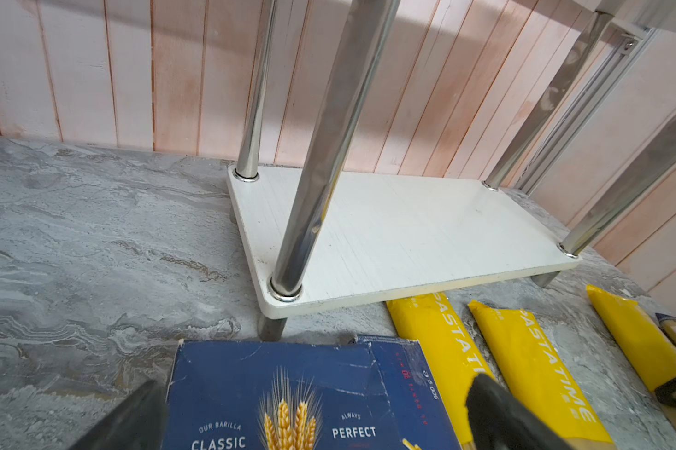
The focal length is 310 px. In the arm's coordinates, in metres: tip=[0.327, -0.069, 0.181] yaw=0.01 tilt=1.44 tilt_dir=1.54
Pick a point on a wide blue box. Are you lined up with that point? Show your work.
Wide blue box: pixel (264, 410)
Going straight down, the gripper lands: below the image
Error right in the image ≈ -0.006 m
Error up in the image ≈ 0.036 m
Image right, in the arm's axes = (cos(yaw), sin(yaw)) = (cos(0.01), sin(0.01)) = (1.000, 0.010)
Image up, in the arm's axes = (-sin(yaw), cos(yaw)) = (-0.010, 1.000)
Move = error right × image right + error up × image up = -0.006 × (1.000, 0.010) + 0.036 × (-0.010, 1.000) = (-0.006, 0.036) m
Goal = tip + move = (0.327, -0.069) + (-0.006, 0.036) = (0.321, -0.033) m
Length of the move = √((-0.006)² + 0.036²) = 0.036 m
Lined up (within 0.02 m)? 0.036 ≥ 0.02, so no
